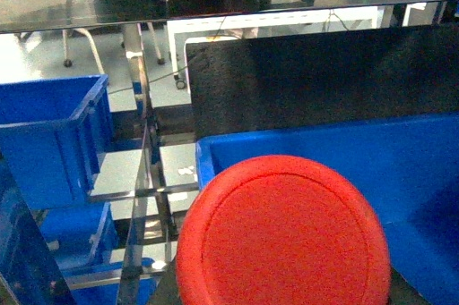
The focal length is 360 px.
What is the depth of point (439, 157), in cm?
48.4
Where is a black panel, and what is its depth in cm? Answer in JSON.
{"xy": [344, 80], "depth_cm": 43.4}
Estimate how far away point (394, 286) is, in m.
0.069
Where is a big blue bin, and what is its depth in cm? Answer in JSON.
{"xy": [443, 173], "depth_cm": 49.8}
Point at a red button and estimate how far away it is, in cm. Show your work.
Pixel: (283, 252)
Endpoints: (177, 249), (387, 249)
Span in the image = 387 − 177 = 210 px
Actual span ≈ 3.9 cm
Depth = focal length × actual span / span in the image = 360 × 3.9 / 210 = 6.7 cm
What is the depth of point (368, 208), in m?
0.070
